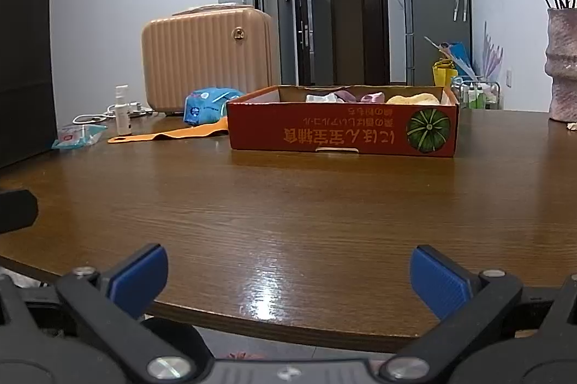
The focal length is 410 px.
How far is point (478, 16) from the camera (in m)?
2.62
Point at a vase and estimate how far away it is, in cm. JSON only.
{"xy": [572, 66], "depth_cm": 65.6}
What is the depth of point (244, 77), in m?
0.86
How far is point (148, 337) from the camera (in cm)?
6.4
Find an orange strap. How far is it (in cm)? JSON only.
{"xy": [194, 130], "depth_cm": 72.6}
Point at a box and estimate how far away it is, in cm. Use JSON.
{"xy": [275, 118], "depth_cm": 56.2}
